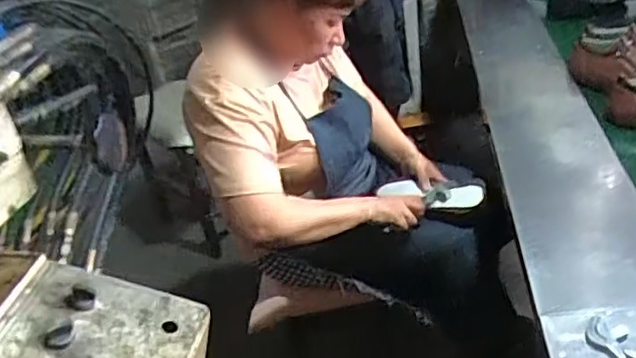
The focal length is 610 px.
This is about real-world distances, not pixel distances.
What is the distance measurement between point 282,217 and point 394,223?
0.782 feet

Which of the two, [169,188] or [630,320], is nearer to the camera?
[630,320]

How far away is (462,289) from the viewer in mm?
1341

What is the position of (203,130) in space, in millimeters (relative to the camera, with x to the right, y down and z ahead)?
(-195, -83, 1103)

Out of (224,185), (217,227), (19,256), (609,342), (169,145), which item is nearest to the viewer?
(609,342)

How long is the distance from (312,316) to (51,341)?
2.375ft

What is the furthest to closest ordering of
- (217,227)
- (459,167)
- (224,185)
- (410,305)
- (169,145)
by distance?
1. (217,227)
2. (169,145)
3. (459,167)
4. (410,305)
5. (224,185)

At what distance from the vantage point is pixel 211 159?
1101 mm

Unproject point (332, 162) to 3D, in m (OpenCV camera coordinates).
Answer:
(0.032, -0.034, 1.285)

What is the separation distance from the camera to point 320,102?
4.154 ft

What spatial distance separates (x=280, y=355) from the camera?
1.479 metres

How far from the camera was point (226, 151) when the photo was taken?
1.096 metres

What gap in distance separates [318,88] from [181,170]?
0.794m

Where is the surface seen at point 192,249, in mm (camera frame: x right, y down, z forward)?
(-418, 241, 2113)

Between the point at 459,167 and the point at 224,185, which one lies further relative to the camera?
the point at 459,167

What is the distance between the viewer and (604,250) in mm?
920

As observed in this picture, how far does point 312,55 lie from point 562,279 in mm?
636

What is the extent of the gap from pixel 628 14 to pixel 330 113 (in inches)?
56.34

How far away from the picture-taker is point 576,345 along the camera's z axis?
76.5 centimetres

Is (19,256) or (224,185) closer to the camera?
(19,256)

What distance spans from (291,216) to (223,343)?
1.608ft

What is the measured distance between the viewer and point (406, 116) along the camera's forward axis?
2697mm

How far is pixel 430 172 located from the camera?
1.432m
